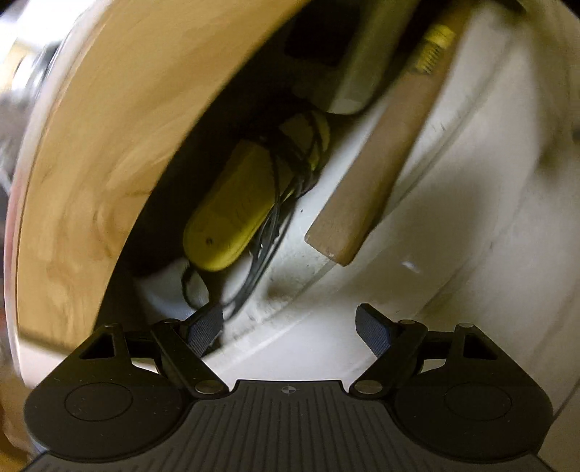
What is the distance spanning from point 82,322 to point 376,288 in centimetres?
19.3

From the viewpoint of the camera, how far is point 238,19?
64 mm

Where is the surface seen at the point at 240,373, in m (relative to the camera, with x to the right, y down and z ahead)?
(-0.040, 0.106, 0.205)

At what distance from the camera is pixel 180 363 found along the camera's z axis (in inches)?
2.76

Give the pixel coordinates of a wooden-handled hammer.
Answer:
[366, 174]

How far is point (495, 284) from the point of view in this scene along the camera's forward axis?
0.500 ft

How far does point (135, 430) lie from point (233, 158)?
173 millimetres

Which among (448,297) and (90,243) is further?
(448,297)

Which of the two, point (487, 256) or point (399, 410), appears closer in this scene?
point (399, 410)

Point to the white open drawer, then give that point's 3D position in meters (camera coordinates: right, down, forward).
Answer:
(452, 225), at (0.120, -0.014, 0.173)

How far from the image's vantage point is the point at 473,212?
17.0 cm

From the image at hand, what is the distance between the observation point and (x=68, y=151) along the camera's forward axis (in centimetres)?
6.8

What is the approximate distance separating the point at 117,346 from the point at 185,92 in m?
0.087

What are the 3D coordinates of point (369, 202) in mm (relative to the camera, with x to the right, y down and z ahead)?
(43, -23, 140)

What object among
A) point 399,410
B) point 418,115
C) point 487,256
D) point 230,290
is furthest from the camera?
point 230,290

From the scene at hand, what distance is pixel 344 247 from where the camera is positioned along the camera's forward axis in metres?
0.143

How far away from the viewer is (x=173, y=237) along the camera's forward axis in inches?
7.90

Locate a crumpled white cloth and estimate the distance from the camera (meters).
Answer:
(163, 290), 0.202 meters

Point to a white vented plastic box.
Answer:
(358, 69)

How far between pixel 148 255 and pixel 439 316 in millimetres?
233

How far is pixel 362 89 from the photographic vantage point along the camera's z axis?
0.181 metres
